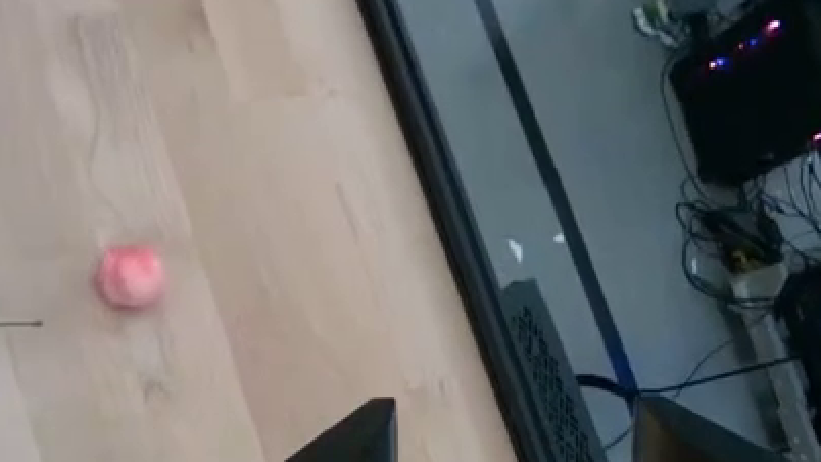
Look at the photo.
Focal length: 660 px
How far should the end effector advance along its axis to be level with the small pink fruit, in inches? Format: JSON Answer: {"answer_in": 7.6}
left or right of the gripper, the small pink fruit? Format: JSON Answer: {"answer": "left"}
